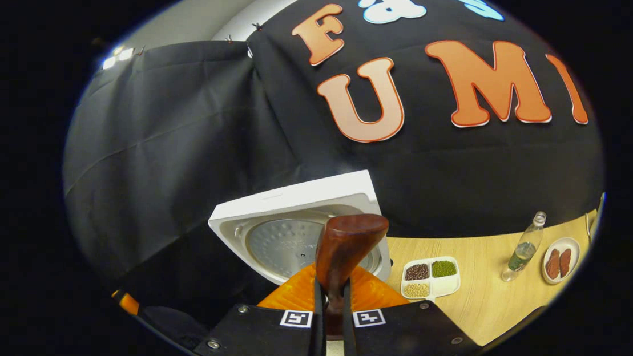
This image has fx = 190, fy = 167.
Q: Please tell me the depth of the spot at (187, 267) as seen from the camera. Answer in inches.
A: 21.4
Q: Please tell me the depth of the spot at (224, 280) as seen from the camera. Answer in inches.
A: 26.1
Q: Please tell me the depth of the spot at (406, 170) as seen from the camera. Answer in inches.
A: 22.6
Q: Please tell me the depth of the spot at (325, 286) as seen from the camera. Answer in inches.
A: 3.8
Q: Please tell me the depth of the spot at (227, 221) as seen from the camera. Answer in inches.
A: 8.6
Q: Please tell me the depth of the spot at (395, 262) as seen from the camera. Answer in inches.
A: 19.0
